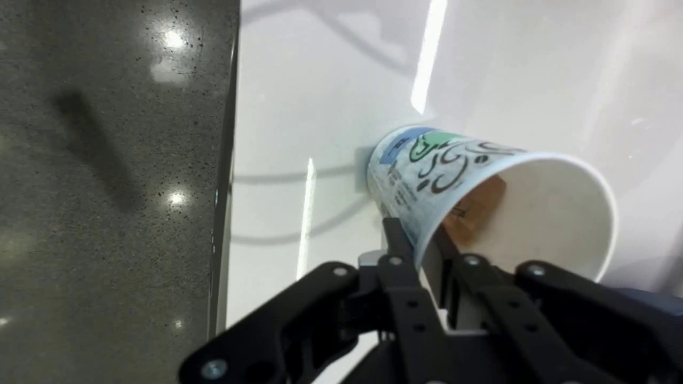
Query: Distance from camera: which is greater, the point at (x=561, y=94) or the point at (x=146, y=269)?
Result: The point at (x=146, y=269)
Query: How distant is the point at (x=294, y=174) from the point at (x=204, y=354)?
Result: 161 mm
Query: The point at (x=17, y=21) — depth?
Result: 883 mm
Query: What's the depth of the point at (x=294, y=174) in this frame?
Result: 240 mm
